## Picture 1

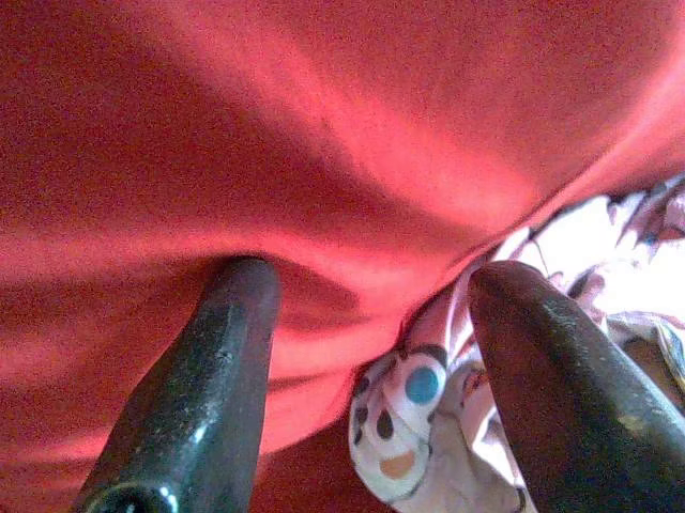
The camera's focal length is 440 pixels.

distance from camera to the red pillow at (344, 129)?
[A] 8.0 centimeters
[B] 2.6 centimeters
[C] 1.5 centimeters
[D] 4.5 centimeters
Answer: [A]
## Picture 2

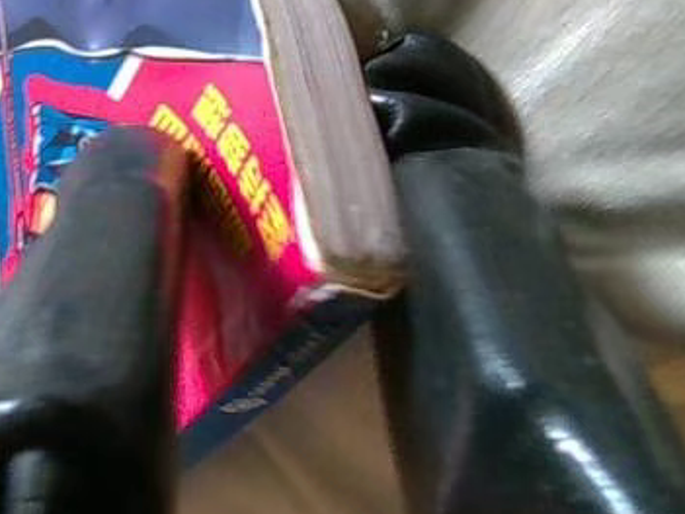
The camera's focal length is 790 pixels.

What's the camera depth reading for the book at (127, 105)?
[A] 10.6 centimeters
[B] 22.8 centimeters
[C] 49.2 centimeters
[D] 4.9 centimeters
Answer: [A]
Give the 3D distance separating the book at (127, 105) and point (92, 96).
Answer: 1.1 centimeters
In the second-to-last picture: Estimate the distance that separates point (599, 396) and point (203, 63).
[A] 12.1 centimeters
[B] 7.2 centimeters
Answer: [B]
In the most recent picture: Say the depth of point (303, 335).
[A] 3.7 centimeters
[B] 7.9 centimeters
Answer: [B]
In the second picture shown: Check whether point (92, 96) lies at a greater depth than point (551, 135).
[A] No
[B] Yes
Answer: [B]
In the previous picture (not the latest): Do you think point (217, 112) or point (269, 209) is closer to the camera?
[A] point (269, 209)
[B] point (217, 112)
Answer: [B]
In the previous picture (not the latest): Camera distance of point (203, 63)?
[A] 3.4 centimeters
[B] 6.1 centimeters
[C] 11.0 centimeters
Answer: [B]
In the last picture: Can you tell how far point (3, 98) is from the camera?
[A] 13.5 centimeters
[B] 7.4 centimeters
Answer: [A]
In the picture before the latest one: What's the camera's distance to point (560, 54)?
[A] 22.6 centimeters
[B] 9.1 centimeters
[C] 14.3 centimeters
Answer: [B]
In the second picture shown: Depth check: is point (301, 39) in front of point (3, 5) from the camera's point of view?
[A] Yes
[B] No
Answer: [A]
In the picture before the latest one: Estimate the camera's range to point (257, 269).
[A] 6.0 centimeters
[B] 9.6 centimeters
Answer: [B]
